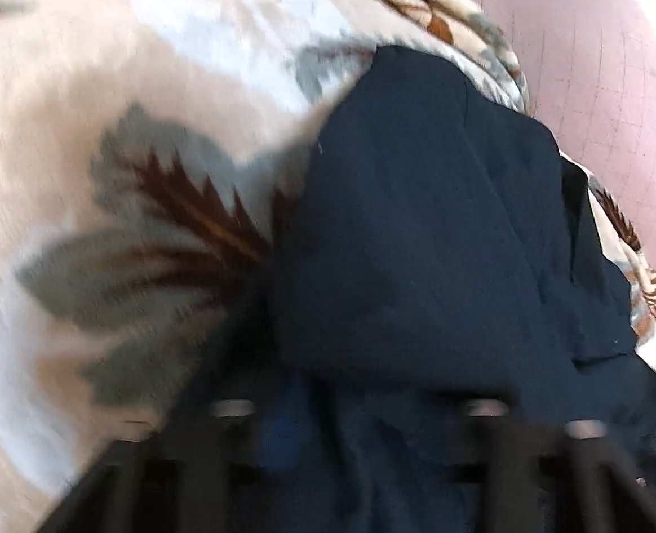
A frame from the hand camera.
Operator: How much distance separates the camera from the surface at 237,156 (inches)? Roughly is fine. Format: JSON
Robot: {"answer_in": 6}
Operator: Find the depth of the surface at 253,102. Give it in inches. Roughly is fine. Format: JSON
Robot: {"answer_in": 6}
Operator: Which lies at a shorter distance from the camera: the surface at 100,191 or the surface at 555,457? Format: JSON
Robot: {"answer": "surface at 555,457"}
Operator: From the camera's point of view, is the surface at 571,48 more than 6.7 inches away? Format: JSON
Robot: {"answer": true}
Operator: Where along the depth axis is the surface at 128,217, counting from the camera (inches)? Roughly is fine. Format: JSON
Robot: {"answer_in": 5}
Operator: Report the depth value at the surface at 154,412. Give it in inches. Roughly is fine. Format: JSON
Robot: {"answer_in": 4}
